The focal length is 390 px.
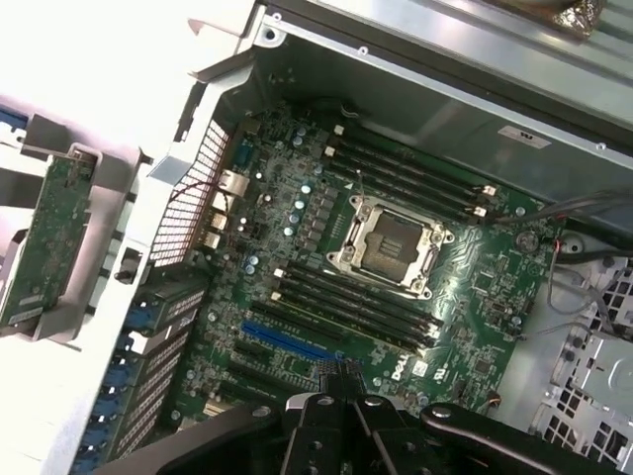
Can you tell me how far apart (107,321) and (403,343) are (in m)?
0.24

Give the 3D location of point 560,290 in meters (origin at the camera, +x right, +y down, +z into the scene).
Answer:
(0.236, 0.046, 0.372)

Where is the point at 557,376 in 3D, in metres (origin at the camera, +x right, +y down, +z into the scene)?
(0.234, 0.130, 0.373)

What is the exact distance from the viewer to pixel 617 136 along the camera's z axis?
0.21 m

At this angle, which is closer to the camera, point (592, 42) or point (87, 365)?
point (87, 365)

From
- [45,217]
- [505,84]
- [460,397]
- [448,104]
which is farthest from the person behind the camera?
[460,397]

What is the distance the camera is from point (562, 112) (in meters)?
0.21

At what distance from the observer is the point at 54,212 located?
0.31m

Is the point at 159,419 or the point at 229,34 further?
the point at 159,419

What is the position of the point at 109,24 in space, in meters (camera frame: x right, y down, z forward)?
(-0.201, -0.212, 0.375)

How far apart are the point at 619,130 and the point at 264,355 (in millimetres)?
311

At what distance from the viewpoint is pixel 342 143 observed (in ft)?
1.16

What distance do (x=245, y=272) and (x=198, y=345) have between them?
8.2 centimetres

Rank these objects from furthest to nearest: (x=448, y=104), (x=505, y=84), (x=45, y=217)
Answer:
(x=45, y=217)
(x=448, y=104)
(x=505, y=84)

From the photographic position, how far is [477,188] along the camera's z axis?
350 millimetres

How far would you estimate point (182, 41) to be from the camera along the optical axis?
37.4 centimetres

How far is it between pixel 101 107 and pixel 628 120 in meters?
0.51

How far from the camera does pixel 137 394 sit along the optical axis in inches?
10.61

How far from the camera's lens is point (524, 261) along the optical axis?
359 mm

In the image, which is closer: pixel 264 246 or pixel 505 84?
pixel 505 84

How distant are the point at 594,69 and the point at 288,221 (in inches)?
13.05

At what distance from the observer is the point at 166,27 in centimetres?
37.3

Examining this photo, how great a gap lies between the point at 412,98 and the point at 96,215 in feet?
1.01
